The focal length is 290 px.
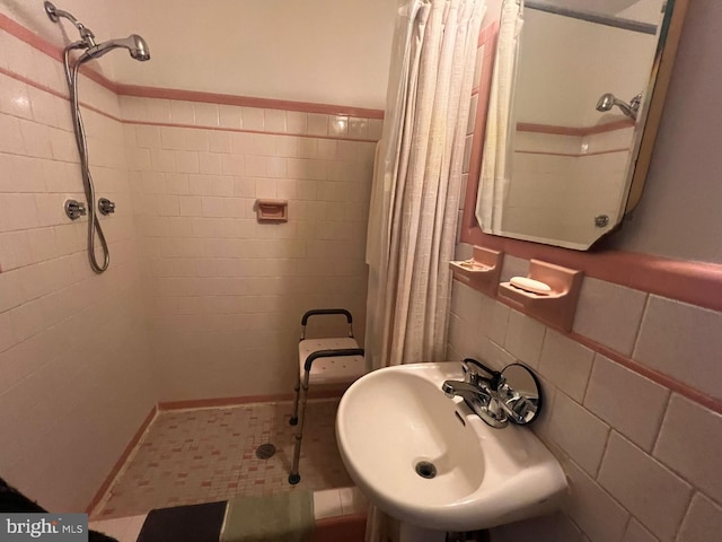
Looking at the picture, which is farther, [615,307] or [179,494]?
[179,494]

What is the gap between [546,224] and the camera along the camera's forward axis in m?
0.67

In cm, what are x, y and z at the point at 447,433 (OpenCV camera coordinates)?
(24, 45, 81)

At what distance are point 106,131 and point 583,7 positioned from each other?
1735 mm

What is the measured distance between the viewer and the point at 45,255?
1.00 metres

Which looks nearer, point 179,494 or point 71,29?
point 71,29

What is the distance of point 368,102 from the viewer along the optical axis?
1604 millimetres

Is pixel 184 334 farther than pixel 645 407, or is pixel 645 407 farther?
pixel 184 334

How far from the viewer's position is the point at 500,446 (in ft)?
2.13

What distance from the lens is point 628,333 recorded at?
0.48 meters

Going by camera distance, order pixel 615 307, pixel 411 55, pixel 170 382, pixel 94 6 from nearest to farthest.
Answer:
pixel 615 307
pixel 411 55
pixel 94 6
pixel 170 382

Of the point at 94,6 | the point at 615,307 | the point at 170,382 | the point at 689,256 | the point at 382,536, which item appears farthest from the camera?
the point at 170,382

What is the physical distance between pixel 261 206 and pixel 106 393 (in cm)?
112

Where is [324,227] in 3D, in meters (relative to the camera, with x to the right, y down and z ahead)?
(-0.21, -0.25, 1.68)

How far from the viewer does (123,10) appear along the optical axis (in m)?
1.36

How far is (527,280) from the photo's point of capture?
0.62 metres

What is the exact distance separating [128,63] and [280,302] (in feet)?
4.52

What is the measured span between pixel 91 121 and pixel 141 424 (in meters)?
1.52

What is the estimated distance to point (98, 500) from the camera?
126cm

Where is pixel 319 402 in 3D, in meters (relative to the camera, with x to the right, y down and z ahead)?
(-0.27, 0.88, 1.94)

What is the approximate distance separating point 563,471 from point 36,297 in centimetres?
156

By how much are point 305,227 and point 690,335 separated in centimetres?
151

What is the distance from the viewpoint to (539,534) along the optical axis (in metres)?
0.67
